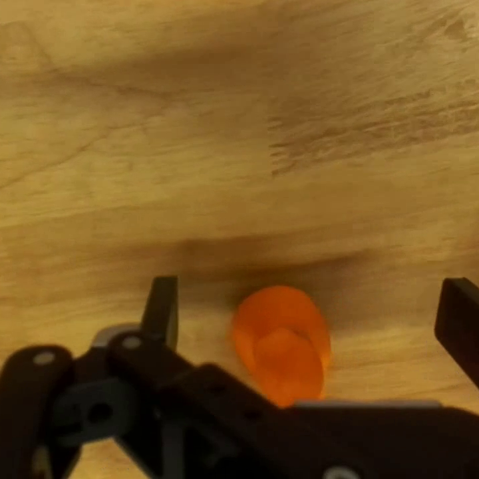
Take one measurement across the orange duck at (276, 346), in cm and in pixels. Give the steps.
True span ≈ 3.7 cm
Opposite edges: (236, 357), (329, 333)
Apparent span = √((329 - 236)² + (357 - 333)²) = 96 px
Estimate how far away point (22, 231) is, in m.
0.195
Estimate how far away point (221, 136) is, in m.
0.183
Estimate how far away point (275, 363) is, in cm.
16.3
